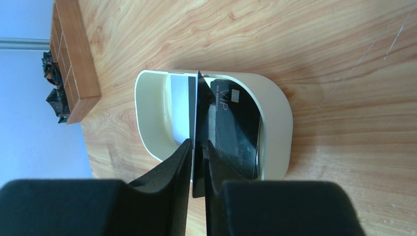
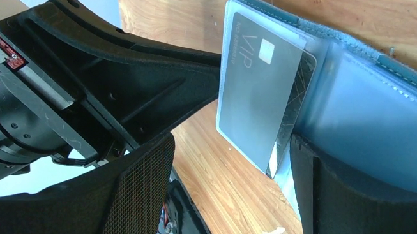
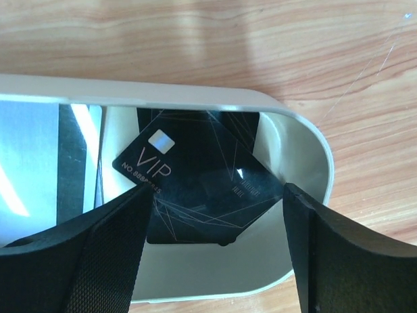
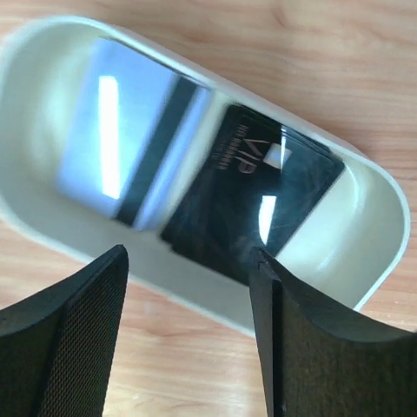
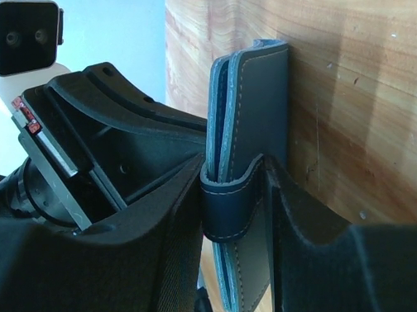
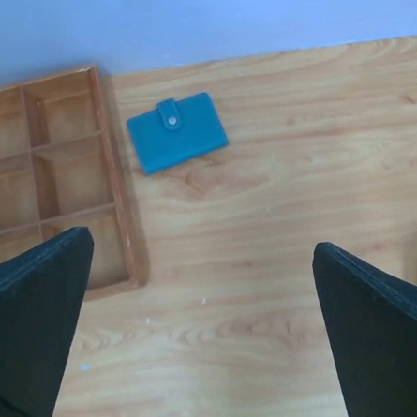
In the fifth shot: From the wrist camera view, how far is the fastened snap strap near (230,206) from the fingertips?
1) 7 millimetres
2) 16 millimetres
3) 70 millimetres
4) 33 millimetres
4

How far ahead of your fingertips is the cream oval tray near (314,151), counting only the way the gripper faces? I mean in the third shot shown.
9 millimetres

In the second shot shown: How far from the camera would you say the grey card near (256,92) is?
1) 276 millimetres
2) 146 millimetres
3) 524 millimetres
2

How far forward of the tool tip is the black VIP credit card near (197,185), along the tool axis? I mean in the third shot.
8 millimetres

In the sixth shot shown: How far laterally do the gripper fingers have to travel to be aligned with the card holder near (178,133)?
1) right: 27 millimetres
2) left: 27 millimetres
2

